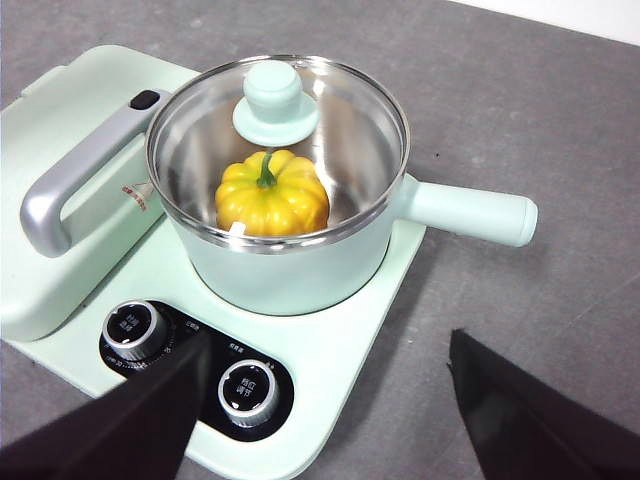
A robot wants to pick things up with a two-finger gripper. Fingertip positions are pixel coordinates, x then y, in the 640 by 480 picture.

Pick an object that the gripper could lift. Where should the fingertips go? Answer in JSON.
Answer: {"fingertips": [[114, 294], [170, 377]]}

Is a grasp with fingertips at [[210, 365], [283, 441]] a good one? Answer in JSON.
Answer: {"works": true}

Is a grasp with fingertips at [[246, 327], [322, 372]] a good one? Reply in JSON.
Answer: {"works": false, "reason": "misses"}

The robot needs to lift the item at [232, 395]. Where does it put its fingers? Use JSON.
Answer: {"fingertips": [[201, 397], [301, 394]]}

